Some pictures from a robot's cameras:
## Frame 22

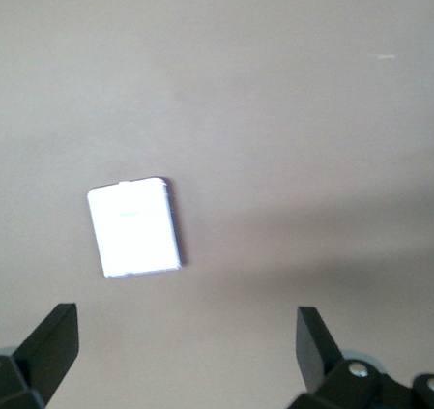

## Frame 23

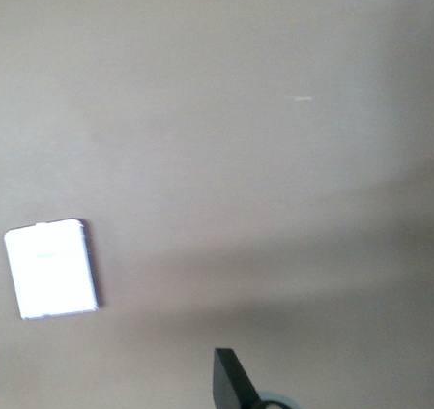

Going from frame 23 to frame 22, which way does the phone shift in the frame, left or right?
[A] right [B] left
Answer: A
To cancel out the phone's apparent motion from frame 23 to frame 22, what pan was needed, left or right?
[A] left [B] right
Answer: B
